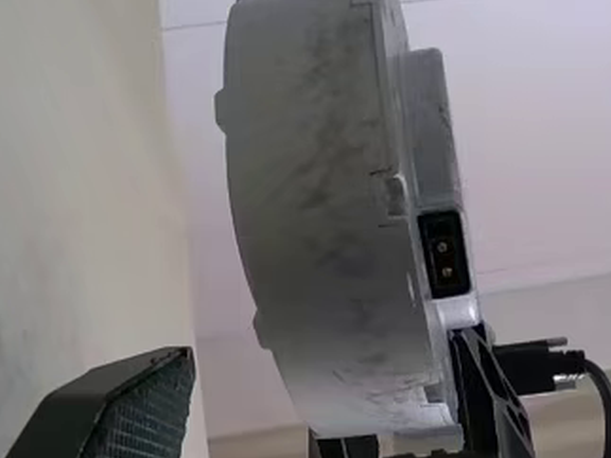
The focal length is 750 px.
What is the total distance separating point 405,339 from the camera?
0.10m

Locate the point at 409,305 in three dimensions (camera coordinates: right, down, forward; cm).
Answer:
(1.4, 1.1, 10.2)

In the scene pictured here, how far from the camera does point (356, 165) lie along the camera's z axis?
100mm

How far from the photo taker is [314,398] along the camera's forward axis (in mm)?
113

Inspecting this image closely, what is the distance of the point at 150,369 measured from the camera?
9.2 cm

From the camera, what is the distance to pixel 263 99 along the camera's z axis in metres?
0.10

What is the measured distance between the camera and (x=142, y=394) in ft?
0.28

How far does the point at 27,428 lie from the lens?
0.246 ft

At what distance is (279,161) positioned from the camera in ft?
0.34

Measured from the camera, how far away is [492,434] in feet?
0.57
